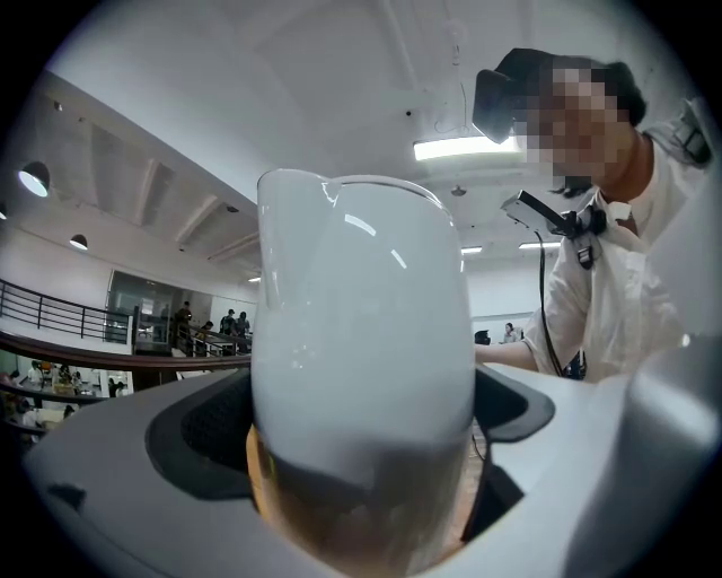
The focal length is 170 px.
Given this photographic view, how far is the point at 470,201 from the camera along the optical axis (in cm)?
267.3

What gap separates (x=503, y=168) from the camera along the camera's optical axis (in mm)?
1863

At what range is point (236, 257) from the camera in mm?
4919

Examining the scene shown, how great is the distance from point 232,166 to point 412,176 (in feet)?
8.114

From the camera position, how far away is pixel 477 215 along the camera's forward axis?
2966 mm

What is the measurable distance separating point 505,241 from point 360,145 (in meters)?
4.182

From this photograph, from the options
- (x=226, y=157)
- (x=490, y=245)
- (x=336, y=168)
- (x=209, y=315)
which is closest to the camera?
(x=226, y=157)

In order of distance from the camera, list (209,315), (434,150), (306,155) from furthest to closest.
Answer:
(209,315)
(306,155)
(434,150)

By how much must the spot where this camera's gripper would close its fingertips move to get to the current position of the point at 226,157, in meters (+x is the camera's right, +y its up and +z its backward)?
(-1.027, 1.024, -0.755)

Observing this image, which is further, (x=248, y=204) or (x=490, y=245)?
(x=490, y=245)

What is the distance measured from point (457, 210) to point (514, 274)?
2.835 meters

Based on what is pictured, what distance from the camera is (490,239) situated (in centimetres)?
368.1

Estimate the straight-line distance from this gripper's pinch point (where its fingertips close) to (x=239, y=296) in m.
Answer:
7.371

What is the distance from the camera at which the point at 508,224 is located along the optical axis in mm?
3002

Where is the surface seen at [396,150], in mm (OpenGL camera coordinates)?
(462, 1965, -2019)

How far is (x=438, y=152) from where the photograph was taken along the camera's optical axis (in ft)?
4.293

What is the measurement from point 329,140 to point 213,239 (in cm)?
437.0

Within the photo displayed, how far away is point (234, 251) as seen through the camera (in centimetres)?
436.3

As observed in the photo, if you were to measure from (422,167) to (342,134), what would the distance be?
1.273 meters

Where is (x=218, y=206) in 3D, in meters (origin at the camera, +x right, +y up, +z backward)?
(-2.942, 1.670, -2.625)

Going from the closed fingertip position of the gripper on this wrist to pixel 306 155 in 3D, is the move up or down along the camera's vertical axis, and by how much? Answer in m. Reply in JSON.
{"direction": "up", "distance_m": 1.742}

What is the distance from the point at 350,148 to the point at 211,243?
4849 mm

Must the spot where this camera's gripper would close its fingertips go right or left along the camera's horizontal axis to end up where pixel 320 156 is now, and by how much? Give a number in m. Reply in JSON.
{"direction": "left", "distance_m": 0.611}

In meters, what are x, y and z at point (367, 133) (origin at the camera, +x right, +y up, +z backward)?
(0.042, 2.052, -1.799)

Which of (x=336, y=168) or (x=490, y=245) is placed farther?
(x=490, y=245)

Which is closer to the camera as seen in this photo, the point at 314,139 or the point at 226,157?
the point at 226,157

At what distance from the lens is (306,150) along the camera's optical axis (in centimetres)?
175.9
